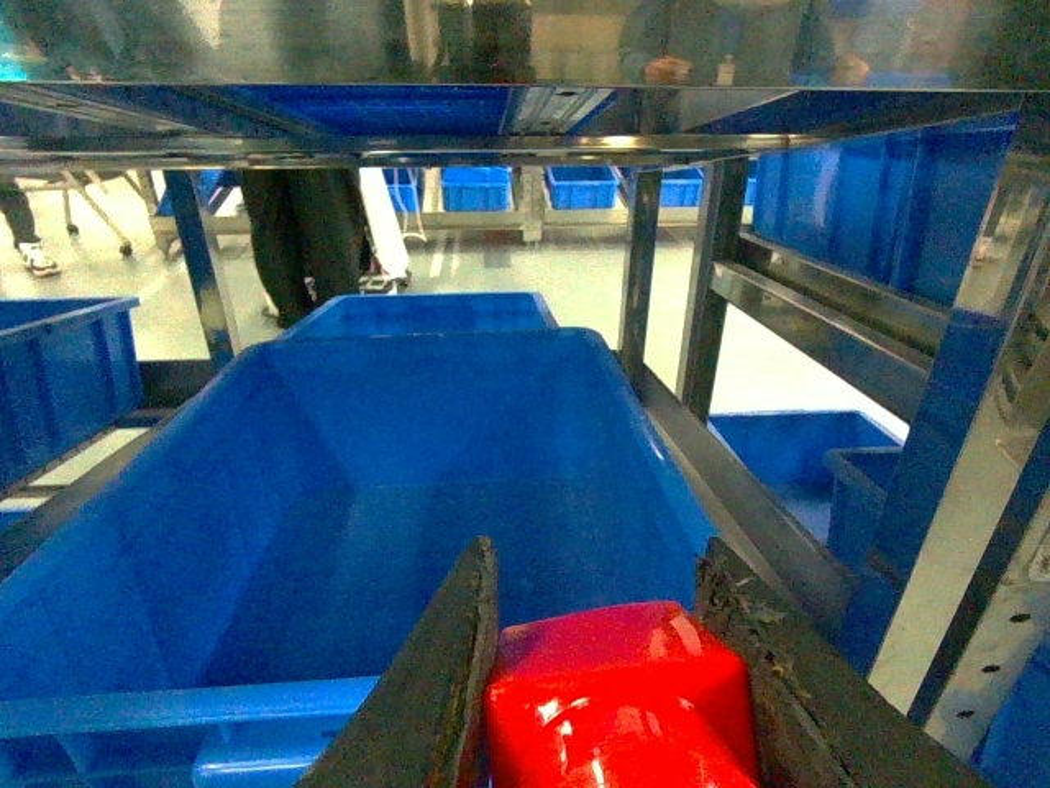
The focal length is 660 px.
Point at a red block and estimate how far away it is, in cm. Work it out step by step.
Location: (620, 698)
Edge pixels: (486, 694), (748, 694)
Size in pixels = 748 − 486 = 262 px
True size ≈ 3.1 cm
Depth = focal length × true size ÷ size in pixels = 660 × 3.1 ÷ 262 = 7.8 cm
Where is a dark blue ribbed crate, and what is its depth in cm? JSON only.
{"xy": [327, 540], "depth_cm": 60.7}
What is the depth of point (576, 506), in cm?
64.9
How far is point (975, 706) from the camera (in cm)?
48.0
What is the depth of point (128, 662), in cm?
36.5
